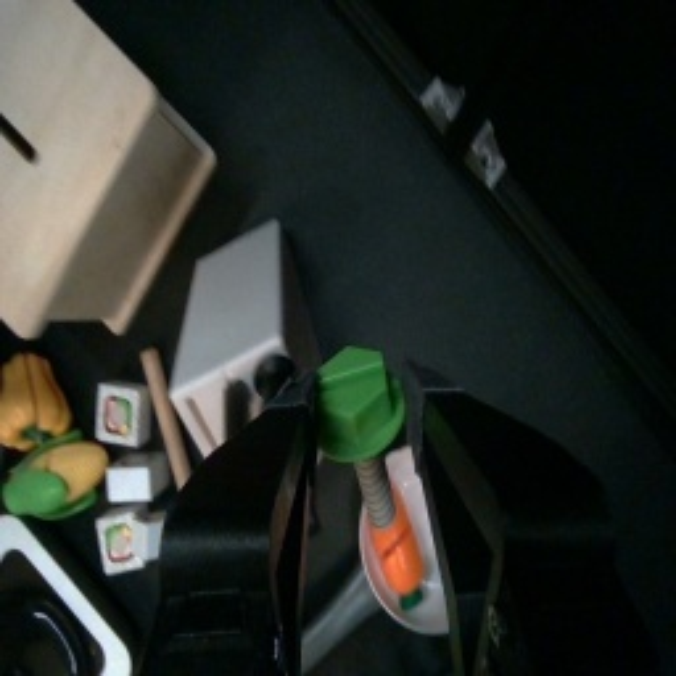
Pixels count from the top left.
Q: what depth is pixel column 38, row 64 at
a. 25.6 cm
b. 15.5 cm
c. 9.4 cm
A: a. 25.6 cm
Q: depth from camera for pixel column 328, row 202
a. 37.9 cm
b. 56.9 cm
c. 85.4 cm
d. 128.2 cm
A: a. 37.9 cm
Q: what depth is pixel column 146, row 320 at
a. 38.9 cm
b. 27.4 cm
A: a. 38.9 cm
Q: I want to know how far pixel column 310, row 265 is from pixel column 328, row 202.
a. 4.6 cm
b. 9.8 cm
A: a. 4.6 cm
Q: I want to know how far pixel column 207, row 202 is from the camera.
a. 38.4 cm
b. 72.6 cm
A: a. 38.4 cm
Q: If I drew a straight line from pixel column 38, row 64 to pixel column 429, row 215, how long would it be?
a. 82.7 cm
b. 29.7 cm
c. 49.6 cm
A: b. 29.7 cm
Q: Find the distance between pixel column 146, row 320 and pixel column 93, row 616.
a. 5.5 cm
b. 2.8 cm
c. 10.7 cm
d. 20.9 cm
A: d. 20.9 cm
